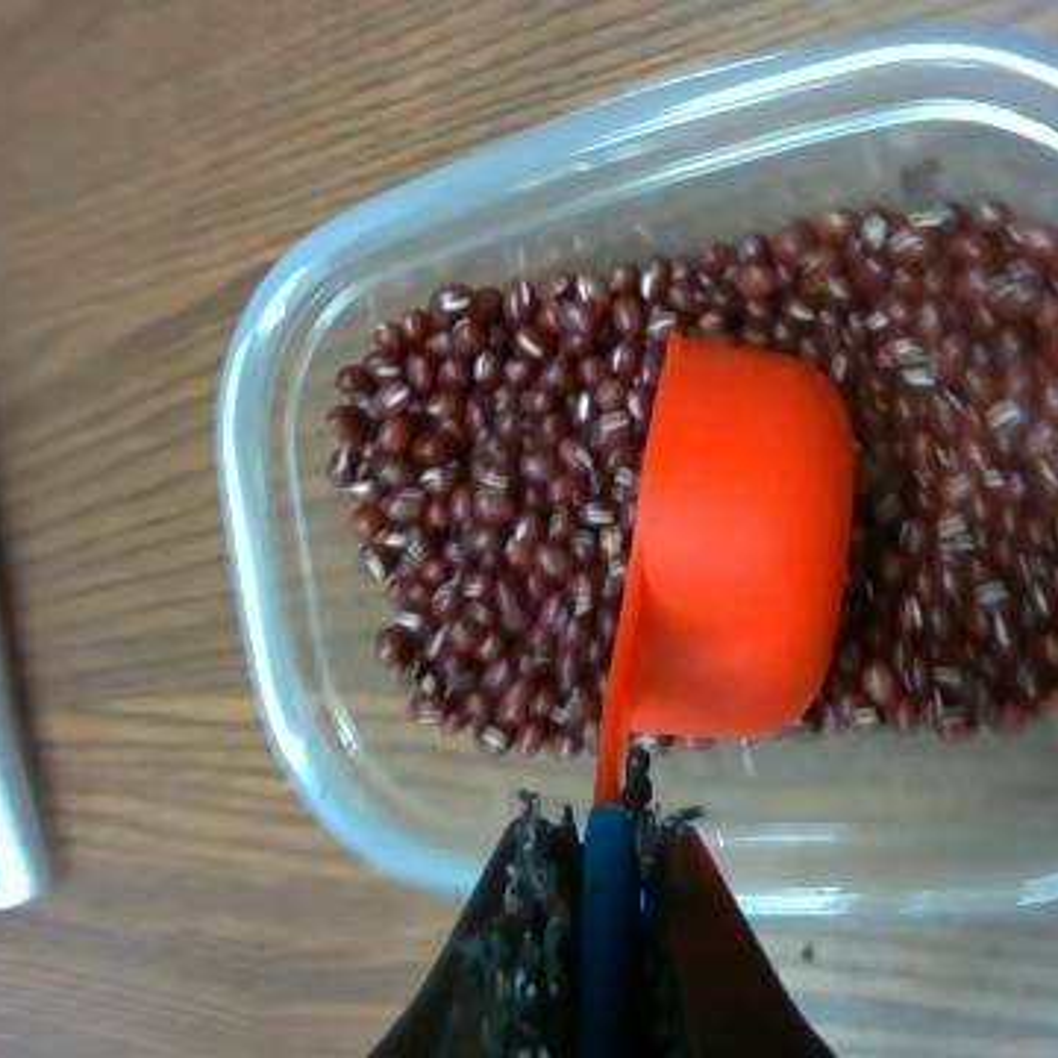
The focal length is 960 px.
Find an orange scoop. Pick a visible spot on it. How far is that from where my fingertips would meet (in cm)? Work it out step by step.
Where the fingertips would meet: pixel (631, 875), depth ≈ 9.5 cm
Orange scoop: pixel (742, 512), depth ≈ 13.3 cm
Forward = object depth - fingertip depth = 13.3 - 9.5 = 3.8 cm
Right of the fingertips ≈ 1.5 cm
Down from the fingertips ≈ -3.7 cm
Distance = sqrt(forward^2 + right^2 + down^2) = sqrt(3.8^2 + 1.5^2 + (-3.7)^2) = 5.5 cm
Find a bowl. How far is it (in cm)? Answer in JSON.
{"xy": [865, 824], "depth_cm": 20.3}
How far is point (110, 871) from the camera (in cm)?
30.4
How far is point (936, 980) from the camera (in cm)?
19.9
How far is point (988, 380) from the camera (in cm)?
15.2
